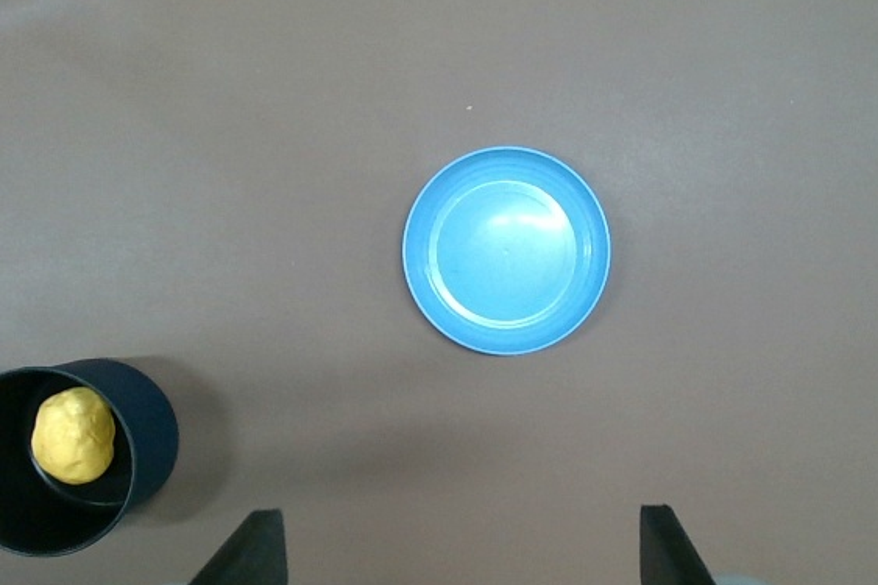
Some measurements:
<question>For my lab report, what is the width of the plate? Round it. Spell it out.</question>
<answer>Eight inches</answer>
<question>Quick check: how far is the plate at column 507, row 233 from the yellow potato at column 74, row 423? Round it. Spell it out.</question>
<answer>Eighteen inches</answer>
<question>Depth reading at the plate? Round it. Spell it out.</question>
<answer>Twenty-three inches</answer>
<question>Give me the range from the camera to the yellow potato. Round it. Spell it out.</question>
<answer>Twenty-two inches</answer>
